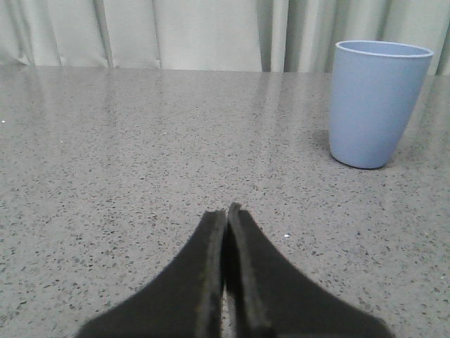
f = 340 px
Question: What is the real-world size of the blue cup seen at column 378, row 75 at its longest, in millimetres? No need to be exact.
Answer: 119 millimeters

